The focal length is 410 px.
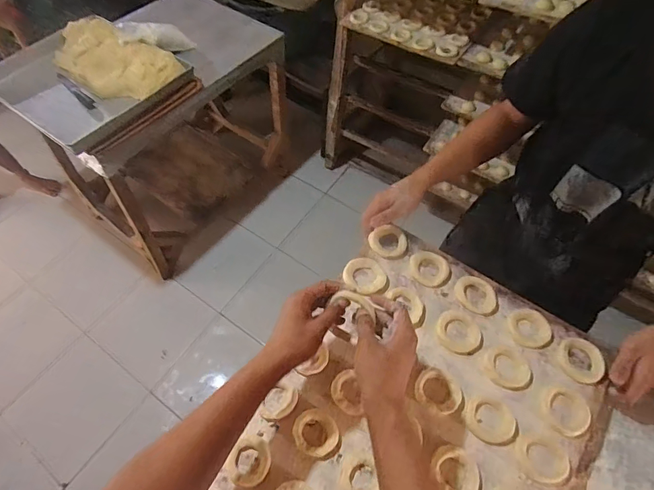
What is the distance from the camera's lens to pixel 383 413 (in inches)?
18.24

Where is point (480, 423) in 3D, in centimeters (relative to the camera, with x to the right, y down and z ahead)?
(21.8, 25.9, 61.6)

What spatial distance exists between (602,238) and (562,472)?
38.0 cm

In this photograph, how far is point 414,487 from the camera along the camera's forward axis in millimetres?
404

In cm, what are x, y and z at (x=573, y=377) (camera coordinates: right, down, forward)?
(37.2, 20.3, 66.8)

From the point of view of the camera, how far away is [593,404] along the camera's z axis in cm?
65.1

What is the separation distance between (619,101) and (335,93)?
132.1 cm

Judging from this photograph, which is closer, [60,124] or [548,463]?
[548,463]

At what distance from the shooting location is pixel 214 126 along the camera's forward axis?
2147 mm

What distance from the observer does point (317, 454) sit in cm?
57.3

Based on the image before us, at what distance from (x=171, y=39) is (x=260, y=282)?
1.023 m

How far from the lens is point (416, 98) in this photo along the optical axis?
2.040 metres

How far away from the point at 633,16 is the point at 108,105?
129.7 centimetres

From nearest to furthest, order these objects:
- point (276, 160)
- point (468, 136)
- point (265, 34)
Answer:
point (468, 136) → point (265, 34) → point (276, 160)

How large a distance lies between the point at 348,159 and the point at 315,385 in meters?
1.660

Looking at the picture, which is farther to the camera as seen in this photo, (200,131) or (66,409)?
(200,131)

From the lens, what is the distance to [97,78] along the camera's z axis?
4.082 ft

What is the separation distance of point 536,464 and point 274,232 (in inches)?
60.51

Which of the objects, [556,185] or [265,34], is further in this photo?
[265,34]

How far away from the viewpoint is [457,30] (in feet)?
4.666

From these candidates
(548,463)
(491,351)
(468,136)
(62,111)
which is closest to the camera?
(548,463)

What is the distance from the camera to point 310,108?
201.5cm

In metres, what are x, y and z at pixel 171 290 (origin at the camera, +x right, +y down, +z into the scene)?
(-0.676, 0.198, 1.701)
